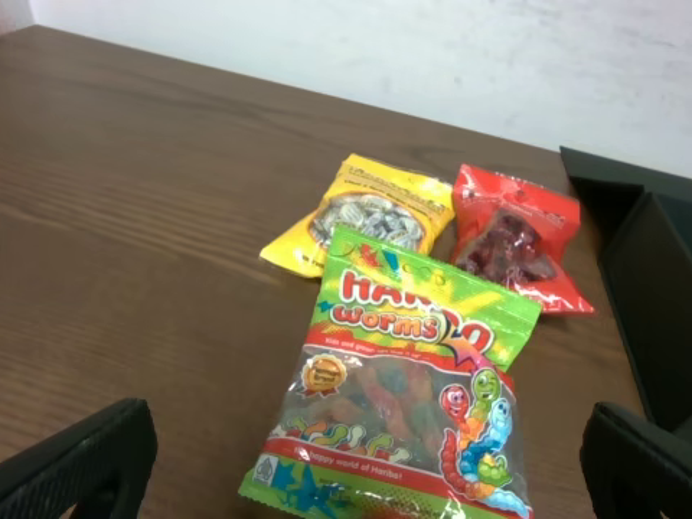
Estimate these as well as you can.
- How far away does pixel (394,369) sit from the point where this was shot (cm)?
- Roughly 26.7cm.
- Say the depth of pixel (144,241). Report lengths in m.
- It's about 0.347m away.
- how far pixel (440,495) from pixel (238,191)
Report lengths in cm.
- Around 29.4cm, point to point.
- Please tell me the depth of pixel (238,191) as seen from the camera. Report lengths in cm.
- 41.3cm.
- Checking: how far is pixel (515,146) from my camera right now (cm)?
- Somewhere near 57.5cm.
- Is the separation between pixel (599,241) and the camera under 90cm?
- yes
